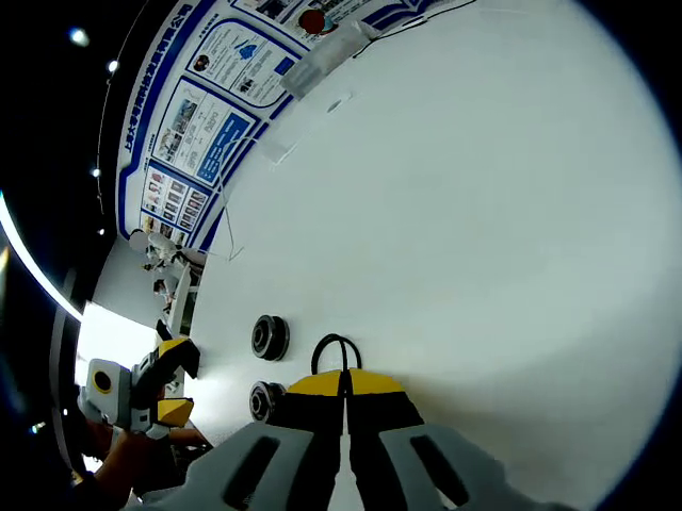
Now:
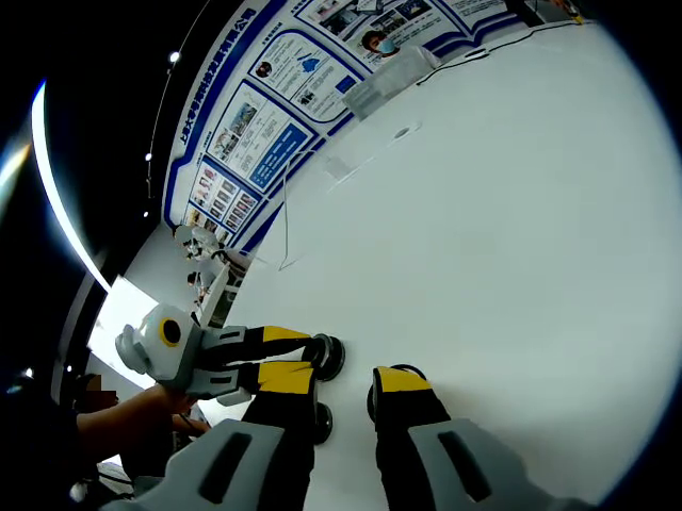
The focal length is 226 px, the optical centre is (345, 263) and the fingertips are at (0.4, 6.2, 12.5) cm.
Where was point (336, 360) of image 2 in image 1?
[280, 338]
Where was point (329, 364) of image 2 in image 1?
[274, 343]
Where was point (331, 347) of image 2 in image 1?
[273, 326]
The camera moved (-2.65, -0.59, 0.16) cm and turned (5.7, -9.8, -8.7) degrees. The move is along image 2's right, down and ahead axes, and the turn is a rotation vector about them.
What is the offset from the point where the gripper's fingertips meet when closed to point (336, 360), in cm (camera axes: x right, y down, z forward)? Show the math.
In image 1: (280, 338)
Lens distortion: too large to triangulate
Estimated depth ≈ 17.8 cm
Right of the camera ≈ -0.8 cm
Down from the camera ≈ 8.1 cm
From the fingertips = (right, down, depth) - fingertips = (-0.8, 8.1, 17.8) - (0.4, 6.2, 12.5) = (-1.2, 1.9, 5.3) cm
Between the fingers? no
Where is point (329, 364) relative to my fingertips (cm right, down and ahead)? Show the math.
In image 1: (274, 343)
Lens distortion: too large to triangulate
Estimated depth ≈ 17.4 cm
Right of the camera ≈ -1.3 cm
Down from the camera ≈ 8.4 cm
From the fingertips = (right, down, depth) - fingertips = (-1.3, 8.4, 17.4) - (0.4, 6.2, 12.5) = (-1.7, 2.2, 4.9) cm
Between the fingers? no
